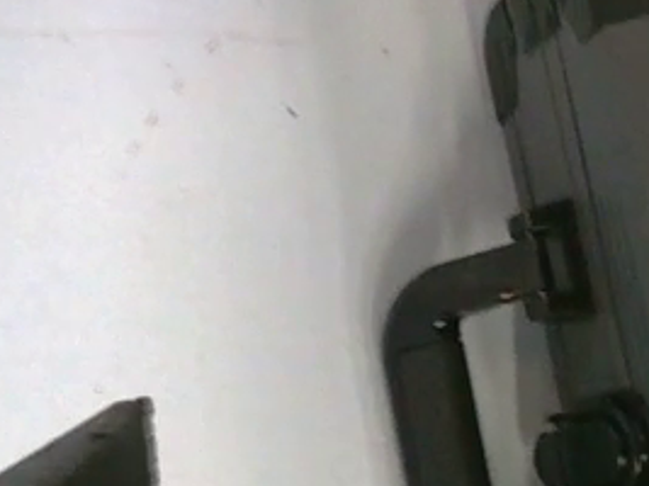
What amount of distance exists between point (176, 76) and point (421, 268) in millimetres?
104

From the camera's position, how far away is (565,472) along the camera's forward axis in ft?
1.012

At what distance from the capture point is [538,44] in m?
0.320

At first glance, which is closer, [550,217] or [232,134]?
[550,217]

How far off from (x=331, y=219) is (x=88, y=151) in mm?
81

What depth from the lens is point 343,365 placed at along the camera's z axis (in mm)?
341

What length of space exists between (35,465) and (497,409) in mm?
245

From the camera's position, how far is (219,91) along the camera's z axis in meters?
0.357

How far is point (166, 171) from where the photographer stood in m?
0.346

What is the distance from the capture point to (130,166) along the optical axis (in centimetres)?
34.4

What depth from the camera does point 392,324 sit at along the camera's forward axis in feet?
1.076

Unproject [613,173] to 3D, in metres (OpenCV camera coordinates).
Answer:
(0.079, -0.019, 0.280)

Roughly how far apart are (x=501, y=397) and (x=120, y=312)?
128 mm

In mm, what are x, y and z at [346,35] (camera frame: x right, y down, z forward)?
(9, -73, 373)

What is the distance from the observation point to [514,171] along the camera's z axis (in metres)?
0.347

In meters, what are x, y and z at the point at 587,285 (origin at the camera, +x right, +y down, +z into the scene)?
(0.077, 0.012, 0.299)

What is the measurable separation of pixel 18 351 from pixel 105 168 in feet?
0.209

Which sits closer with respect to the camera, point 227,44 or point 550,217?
point 550,217

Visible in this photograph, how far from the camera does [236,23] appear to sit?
0.365m
